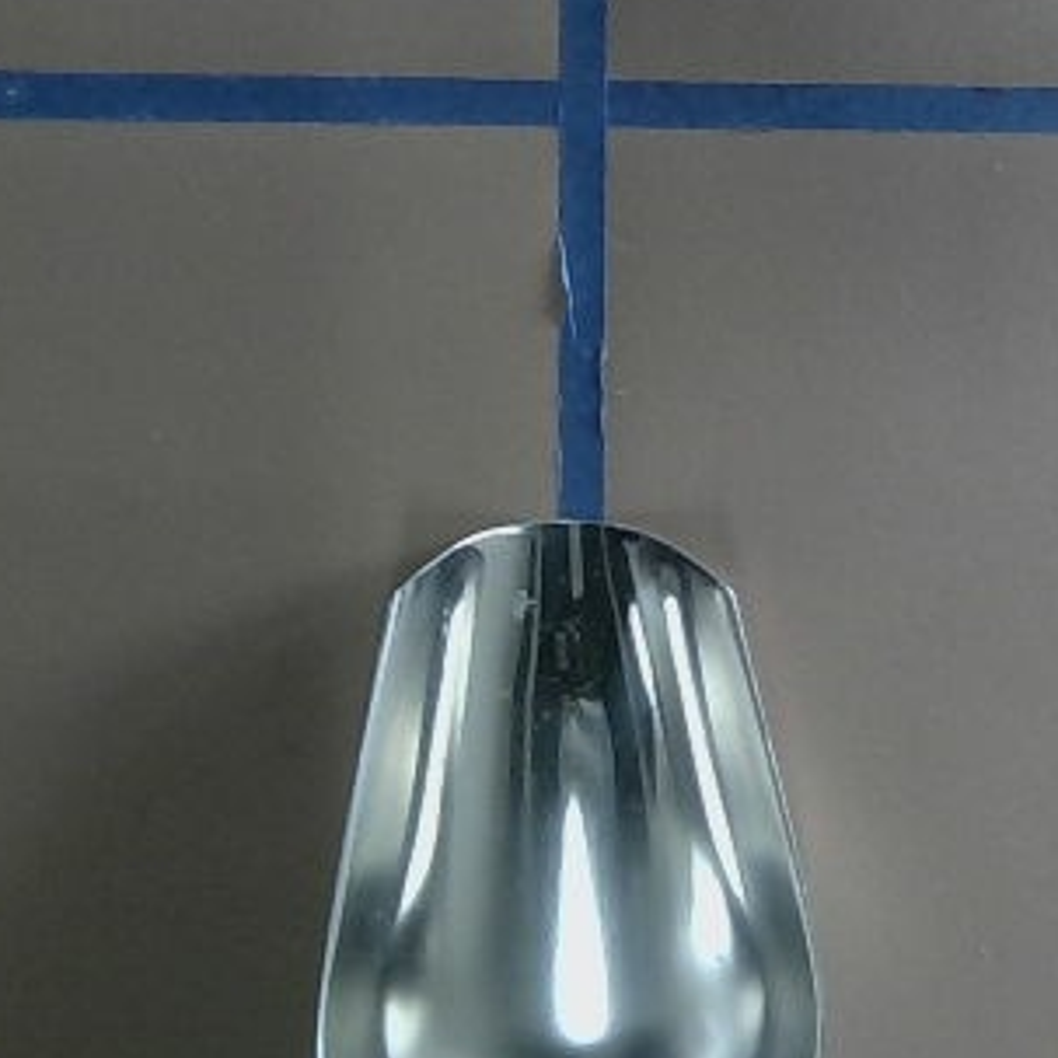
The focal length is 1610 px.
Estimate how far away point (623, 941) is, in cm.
32.2
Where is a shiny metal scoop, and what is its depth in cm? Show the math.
Location: (567, 1056)
Edge pixels: (341, 881), (808, 948)
Size in pixels = √((808 − 341)² + (948 − 881)²) = 472 px
True size ≈ 9.4 cm
Distance from the camera = focal length × true size ÷ size in pixels = 1610 × 9.4 ÷ 472 = 32.1 cm
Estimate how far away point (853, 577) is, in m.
0.348
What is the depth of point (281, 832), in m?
0.343
